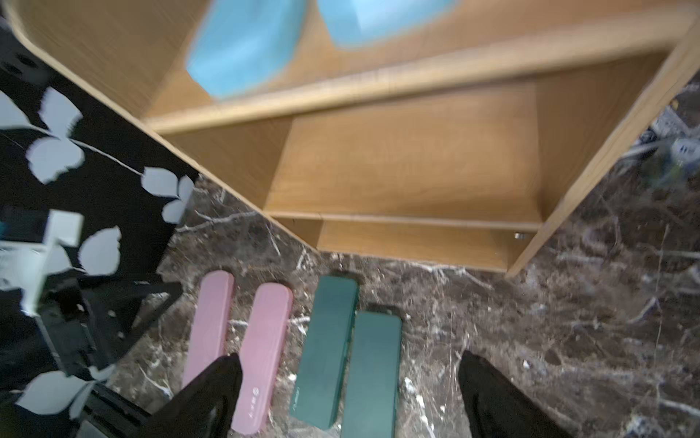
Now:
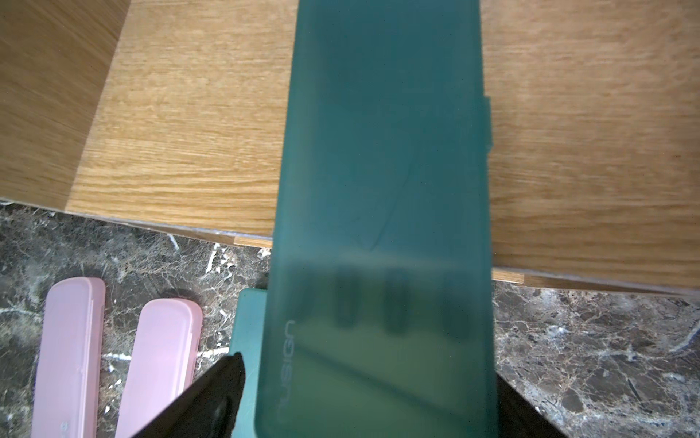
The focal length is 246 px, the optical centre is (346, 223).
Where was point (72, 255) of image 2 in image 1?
[215, 259]
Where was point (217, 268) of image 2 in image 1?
[303, 266]
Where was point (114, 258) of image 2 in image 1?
[240, 261]
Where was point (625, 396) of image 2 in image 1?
[593, 354]
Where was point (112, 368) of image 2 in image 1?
[233, 329]
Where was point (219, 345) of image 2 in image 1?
[302, 315]
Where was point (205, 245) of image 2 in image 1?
[297, 252]
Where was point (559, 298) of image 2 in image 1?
[539, 284]
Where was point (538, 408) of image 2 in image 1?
[526, 362]
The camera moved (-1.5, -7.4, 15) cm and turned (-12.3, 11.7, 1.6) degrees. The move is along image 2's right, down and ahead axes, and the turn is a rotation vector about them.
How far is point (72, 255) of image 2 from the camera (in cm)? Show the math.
In image 1: (215, 259)
Lens distortion: small
Corrected for the turn = (215, 259) rotated by (12.3, -11.7, -1.6) degrees = (144, 212)
Shift in x = 144 − 72 = 72 px
Pixels from centre = 144 − 346 = -202 px
Depth = (focal length × move right − pixels from centre × move ahead) ÷ shift = (246 × (-1.5) − (-202) × 15) ÷ 72 = (-369 − (-3030)) ÷ 72 = 2661 ÷ 72 = 37.0 cm
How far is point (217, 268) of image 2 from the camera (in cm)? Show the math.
In image 1: (303, 266)
Lens distortion: small
Corrected for the turn = (303, 266) rotated by (12.3, -11.7, -1.6) degrees = (250, 215)
Shift in y = 215 − 268 = -53 px
Pixels from centre = 215 − 223 = -8 px
Depth = (focal length × move down − pixels from centre × move ahead) ÷ shift = (246 × (-7.4) − (-8) × 15) ÷ (-53) = (-1820.4 − (-120)) ÷ (-53) = -1700.4 ÷ (-53) = 32.1 cm
